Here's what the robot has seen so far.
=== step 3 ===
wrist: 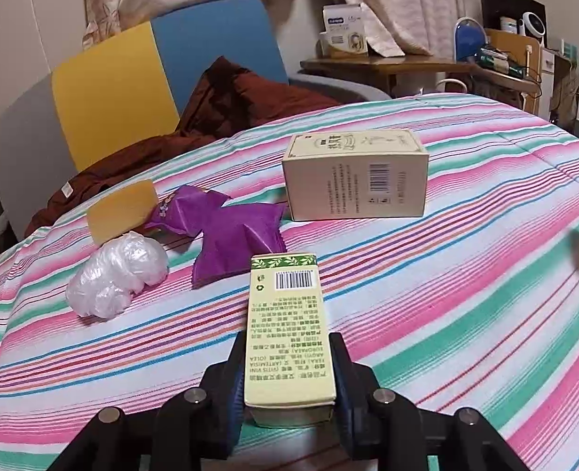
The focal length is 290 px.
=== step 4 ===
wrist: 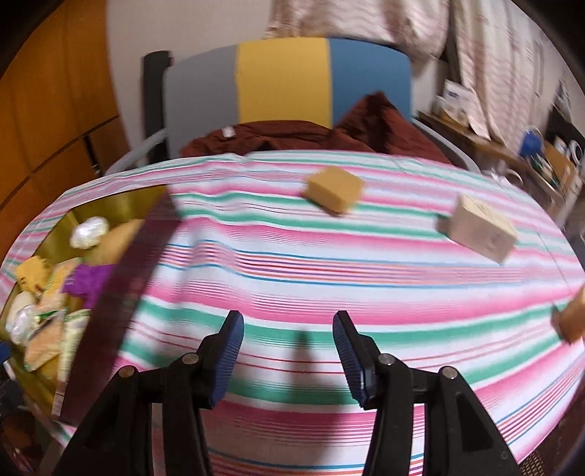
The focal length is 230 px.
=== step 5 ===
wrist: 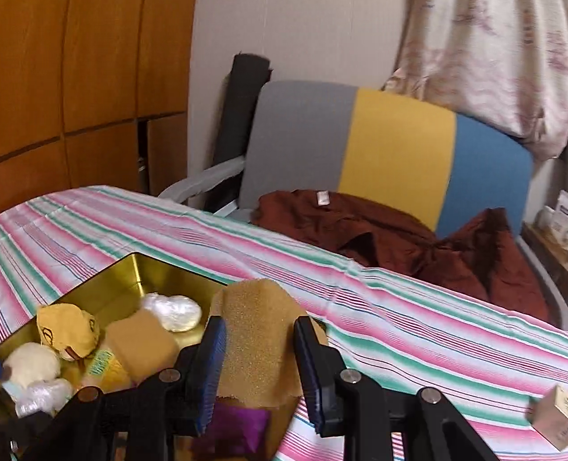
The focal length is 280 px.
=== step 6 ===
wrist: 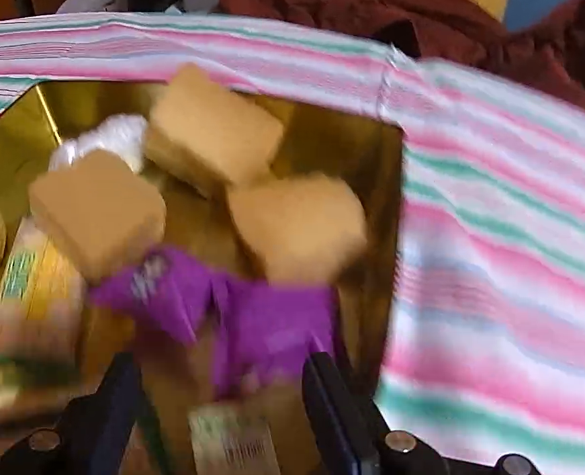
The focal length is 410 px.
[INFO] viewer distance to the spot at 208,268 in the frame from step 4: 8.0 inches
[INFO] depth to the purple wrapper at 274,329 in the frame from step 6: 6.8 inches
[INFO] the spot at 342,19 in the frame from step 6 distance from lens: 27.5 inches
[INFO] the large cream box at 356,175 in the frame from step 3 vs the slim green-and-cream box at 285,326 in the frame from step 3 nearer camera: the slim green-and-cream box
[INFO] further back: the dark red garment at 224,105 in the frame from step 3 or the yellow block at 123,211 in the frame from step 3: the dark red garment
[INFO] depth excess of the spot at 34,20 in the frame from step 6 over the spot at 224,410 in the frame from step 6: 12.5 inches
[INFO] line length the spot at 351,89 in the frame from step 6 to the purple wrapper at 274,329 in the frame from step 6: 9.6 inches
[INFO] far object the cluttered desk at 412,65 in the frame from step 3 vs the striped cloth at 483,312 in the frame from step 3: the cluttered desk
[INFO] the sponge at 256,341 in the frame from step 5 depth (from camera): 4.2 inches
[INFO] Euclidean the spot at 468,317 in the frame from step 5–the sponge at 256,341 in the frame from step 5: 16.6 inches
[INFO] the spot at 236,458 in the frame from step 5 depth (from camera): 6.2 inches
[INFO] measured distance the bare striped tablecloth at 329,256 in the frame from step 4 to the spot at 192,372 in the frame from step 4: 6.8 inches
